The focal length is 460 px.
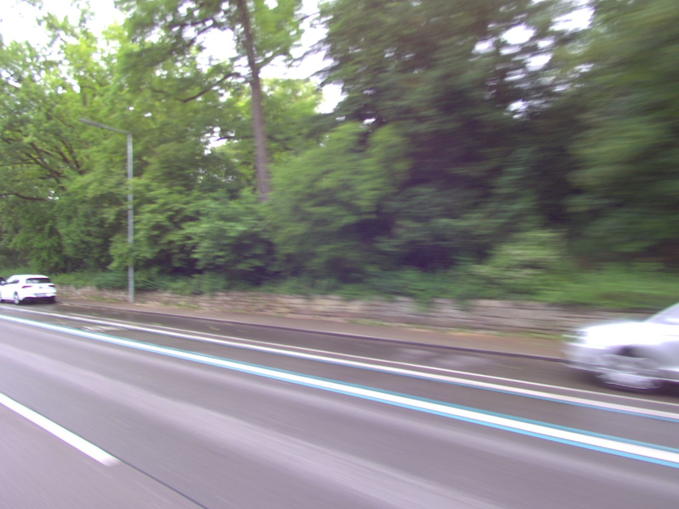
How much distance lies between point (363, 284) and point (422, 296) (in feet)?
8.08

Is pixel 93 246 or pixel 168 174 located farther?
pixel 93 246

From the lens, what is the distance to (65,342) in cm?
1038

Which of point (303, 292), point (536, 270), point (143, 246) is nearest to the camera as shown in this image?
point (536, 270)

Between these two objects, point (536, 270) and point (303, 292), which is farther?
point (303, 292)

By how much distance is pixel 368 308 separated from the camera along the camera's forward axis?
13893 millimetres

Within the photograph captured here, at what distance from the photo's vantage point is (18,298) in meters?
22.1

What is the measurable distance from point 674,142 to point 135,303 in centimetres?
2173

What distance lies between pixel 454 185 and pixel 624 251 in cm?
484

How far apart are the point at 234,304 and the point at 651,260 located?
13.2m

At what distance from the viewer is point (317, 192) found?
46.5 ft

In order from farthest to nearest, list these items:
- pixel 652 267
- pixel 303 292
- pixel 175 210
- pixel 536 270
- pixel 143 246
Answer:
pixel 143 246 > pixel 175 210 > pixel 303 292 > pixel 536 270 > pixel 652 267

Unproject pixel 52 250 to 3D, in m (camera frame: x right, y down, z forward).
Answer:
(-19.51, -0.28, 30.68)

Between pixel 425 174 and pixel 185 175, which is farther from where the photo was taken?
pixel 185 175

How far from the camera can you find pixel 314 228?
14.1 m

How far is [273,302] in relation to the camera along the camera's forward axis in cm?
1649

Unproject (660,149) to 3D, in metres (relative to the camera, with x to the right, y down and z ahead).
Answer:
(7.17, -2.28, 10.81)

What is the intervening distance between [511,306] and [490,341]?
3.59 feet

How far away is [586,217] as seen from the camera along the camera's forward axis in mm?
13941

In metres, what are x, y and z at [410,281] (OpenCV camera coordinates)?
(1.95, 0.71, 12.93)

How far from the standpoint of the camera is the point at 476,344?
10301 mm

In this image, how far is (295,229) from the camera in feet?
48.7

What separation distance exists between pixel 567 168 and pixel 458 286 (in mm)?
4548
